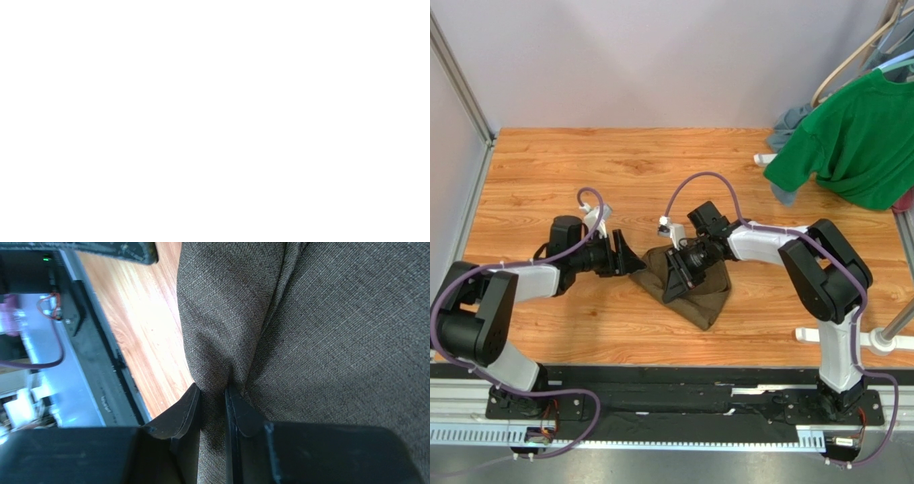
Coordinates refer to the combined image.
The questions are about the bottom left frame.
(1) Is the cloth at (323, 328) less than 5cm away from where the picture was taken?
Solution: No
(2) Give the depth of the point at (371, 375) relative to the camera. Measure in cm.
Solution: 10.1cm
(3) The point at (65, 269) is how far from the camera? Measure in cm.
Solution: 31.5cm
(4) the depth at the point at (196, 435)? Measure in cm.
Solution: 9.4cm
